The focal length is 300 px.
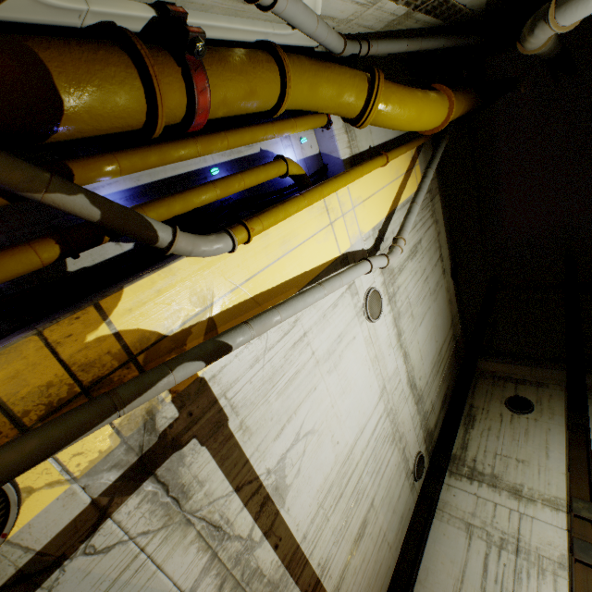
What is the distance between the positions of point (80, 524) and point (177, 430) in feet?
3.48

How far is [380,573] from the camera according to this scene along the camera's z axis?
711cm

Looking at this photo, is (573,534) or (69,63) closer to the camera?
(69,63)

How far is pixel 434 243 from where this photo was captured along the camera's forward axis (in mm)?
10242

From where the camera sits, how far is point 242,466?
13.3 ft

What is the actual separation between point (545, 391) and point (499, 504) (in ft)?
15.8

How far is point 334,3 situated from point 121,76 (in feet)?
11.2

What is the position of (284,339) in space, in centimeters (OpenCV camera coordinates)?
(-18, 69, 467)

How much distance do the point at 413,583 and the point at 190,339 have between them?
8779mm

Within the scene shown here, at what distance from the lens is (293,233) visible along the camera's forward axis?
484cm

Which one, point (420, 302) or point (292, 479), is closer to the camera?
point (292, 479)

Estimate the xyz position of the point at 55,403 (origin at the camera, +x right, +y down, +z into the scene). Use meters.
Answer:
(-2.07, 0.93, 2.55)

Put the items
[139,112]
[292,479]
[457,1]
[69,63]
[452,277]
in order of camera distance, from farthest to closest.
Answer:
[452,277] > [457,1] > [292,479] > [139,112] > [69,63]

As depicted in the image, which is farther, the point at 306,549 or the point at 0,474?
the point at 306,549

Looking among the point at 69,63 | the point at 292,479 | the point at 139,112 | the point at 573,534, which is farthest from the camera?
the point at 573,534

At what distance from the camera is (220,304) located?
3.80 m

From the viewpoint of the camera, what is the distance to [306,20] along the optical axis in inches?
141

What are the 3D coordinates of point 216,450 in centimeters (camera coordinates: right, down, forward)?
(-100, 196, 375)

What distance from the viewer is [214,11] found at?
133 inches

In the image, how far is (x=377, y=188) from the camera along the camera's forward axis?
279 inches

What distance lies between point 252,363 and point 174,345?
1.20 metres

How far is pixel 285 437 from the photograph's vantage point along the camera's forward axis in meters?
4.68

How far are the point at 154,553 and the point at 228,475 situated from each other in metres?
1.04
